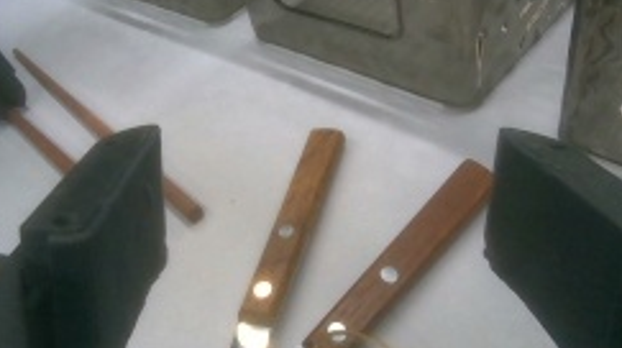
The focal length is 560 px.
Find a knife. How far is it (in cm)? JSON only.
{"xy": [459, 200], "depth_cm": 20.7}
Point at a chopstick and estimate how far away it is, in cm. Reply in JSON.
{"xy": [180, 200], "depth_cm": 24.9}
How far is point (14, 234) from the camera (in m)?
0.27
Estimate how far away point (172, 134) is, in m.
0.29
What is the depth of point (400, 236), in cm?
20.0
